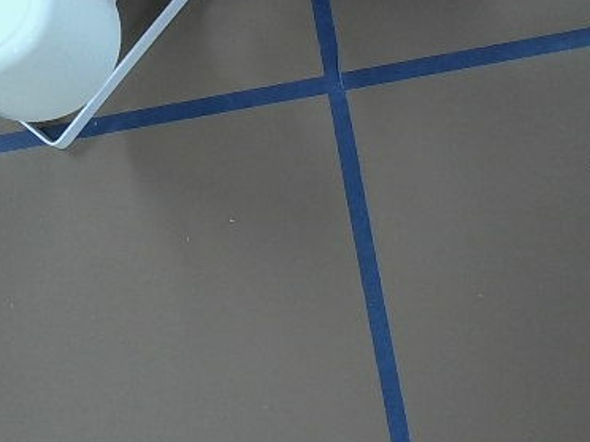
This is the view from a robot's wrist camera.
Looking through the camera, the spot at column 40, row 46 is about 24.4 cm away.
The spot at column 32, row 138 and the spot at column 409, row 393 are 24.5 cm apart.
The camera depth at the spot at column 32, row 138 is 39.9 cm.
Along the camera's viewing axis, the spot at column 435, row 251 is 39.2 cm out.
